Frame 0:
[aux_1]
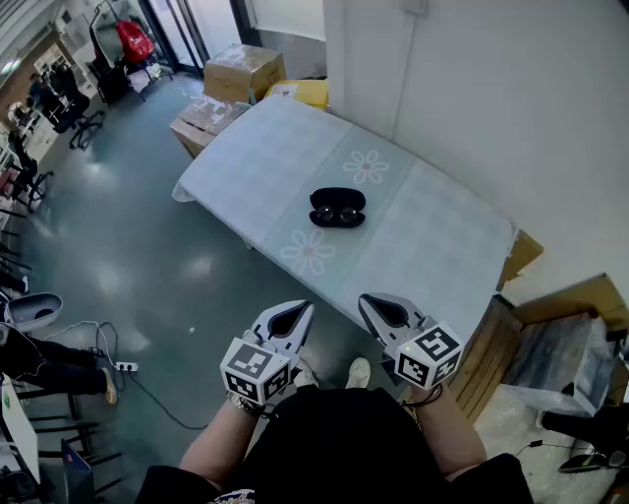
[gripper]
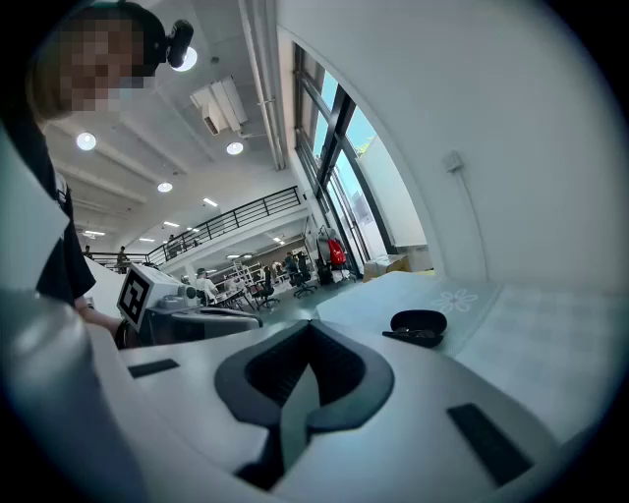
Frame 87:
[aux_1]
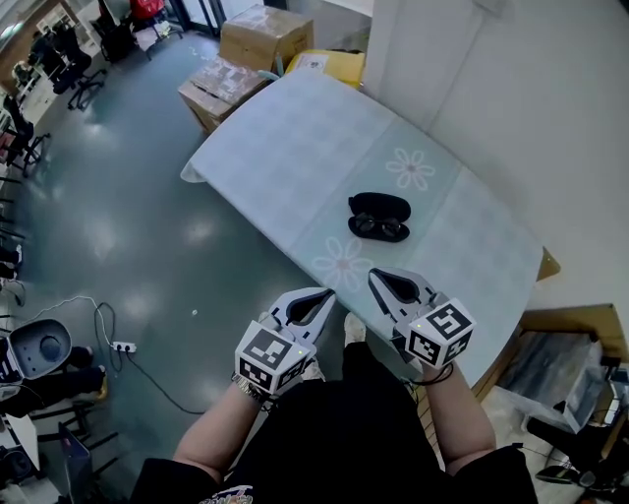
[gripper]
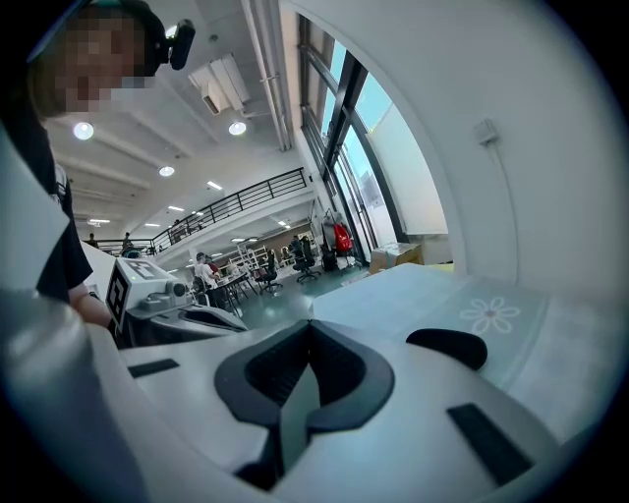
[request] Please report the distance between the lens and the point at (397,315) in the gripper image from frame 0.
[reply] Approximately 0.41 meters.
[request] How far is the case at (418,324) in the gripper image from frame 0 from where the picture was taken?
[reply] About 0.35 meters from the camera.
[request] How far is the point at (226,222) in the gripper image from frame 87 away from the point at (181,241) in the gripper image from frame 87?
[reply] Roughly 1.93 meters.
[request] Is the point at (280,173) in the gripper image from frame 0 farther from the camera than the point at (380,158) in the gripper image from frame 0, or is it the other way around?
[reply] Probably the point at (280,173) in the gripper image from frame 0.
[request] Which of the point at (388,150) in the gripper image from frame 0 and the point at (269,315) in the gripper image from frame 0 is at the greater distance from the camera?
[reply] The farther one is the point at (269,315) in the gripper image from frame 0.
